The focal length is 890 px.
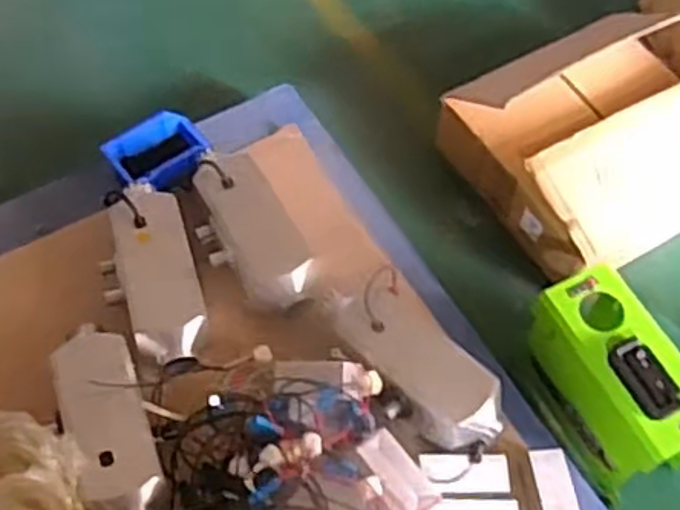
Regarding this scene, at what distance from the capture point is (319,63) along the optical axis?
1.863 metres

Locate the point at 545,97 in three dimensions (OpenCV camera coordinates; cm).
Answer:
(37.4, -28.7, 161.0)

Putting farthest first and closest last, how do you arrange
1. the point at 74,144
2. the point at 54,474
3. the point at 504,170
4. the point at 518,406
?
the point at 74,144 → the point at 504,170 → the point at 518,406 → the point at 54,474

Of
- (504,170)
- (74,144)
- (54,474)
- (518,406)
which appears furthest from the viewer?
(74,144)

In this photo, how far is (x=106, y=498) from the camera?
3.969 ft

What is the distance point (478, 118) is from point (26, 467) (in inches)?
38.16

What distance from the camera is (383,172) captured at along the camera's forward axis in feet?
6.177

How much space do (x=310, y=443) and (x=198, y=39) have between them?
0.989 metres

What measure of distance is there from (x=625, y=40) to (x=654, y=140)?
0.243 m

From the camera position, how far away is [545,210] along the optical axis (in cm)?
159.2

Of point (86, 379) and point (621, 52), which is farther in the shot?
point (621, 52)

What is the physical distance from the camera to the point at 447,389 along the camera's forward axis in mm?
1360

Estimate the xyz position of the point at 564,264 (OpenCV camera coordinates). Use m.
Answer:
(0.403, 0.016, 1.604)

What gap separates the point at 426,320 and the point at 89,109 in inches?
33.92

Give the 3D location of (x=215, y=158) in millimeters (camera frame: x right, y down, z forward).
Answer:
(-213, -165, 1511)

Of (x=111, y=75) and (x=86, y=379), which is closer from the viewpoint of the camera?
(x=86, y=379)

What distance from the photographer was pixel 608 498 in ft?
4.758

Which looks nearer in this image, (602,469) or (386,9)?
(602,469)

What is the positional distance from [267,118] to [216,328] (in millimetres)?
474

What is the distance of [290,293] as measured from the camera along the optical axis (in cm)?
144.8

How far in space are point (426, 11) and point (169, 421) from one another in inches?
42.09

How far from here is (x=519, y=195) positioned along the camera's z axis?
163.6 cm

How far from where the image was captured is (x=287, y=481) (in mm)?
1243
